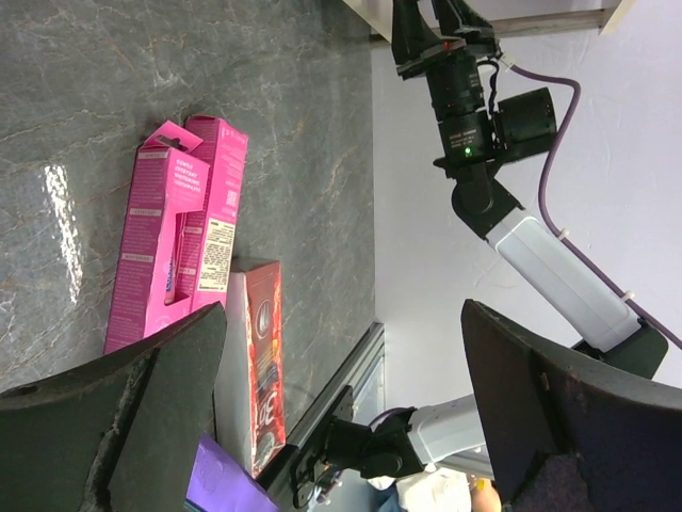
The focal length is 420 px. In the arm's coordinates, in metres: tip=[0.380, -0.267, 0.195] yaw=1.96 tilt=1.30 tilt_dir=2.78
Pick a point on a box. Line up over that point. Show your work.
Box: pixel (168, 178)
Where the gripper would land: (21, 280)
Offset right in the image ≈ 0.072 m
Offset up in the image ≈ 0.058 m
Image right, in the arm's axes = (cos(yaw), sin(yaw)) = (cos(1.96), sin(1.96)) = (-0.379, 0.925)
Image up, in the arm's axes = (-sin(yaw), cos(yaw)) = (-0.925, -0.379)
Move = offset right × image right + offset up × image up = 0.072 × (-0.379, 0.925) + 0.058 × (-0.925, -0.379) = (-0.081, 0.045) m
Target = tip + move = (0.380, -0.267) + (-0.081, 0.045) = (0.299, -0.222) m
Length of the move = √((-0.081)² + 0.045²) = 0.093 m
Lined up before moving (within 0.02 m)? 0.093 ≥ 0.02, so no
